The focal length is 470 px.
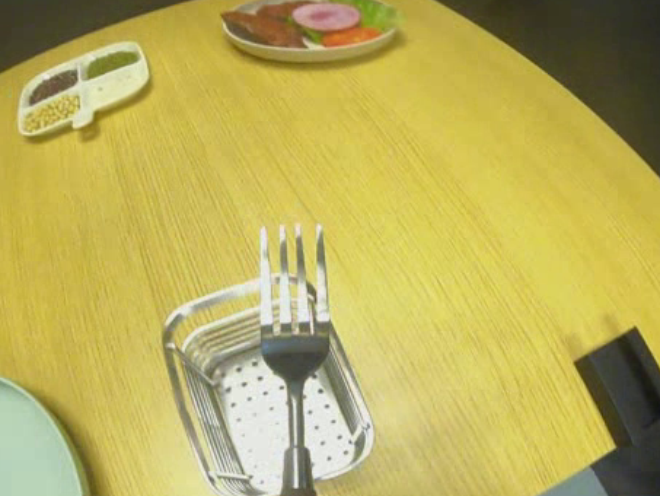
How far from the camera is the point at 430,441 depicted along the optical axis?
0.246 meters

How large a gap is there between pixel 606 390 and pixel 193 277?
292mm

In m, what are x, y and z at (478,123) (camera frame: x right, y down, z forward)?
(0.141, -0.144, 0.425)

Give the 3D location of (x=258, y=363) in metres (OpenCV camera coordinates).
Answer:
(-0.042, 0.078, 0.268)

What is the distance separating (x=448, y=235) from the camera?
1.120ft

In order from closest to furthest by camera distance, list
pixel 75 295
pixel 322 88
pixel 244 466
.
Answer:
pixel 244 466 → pixel 75 295 → pixel 322 88

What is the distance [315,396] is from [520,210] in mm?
234

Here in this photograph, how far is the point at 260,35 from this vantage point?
1.594 ft

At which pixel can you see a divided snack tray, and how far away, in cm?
(85, 86), 47.1 cm

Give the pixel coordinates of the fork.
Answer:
(293, 330)

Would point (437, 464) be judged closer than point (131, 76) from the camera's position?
Yes

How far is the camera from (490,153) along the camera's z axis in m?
0.399

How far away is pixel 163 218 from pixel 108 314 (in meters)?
0.100

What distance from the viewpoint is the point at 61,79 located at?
0.492 meters

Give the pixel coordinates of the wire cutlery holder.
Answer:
[195,363]

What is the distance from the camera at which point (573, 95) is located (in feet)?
1.540

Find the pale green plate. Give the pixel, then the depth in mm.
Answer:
(15, 474), 224 mm

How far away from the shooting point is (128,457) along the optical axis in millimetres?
240

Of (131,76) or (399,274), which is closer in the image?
(399,274)

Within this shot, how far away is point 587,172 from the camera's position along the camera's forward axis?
392 millimetres

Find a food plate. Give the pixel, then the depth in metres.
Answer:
(311, 24), 0.496 metres

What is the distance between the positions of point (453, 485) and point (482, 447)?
3.2 centimetres
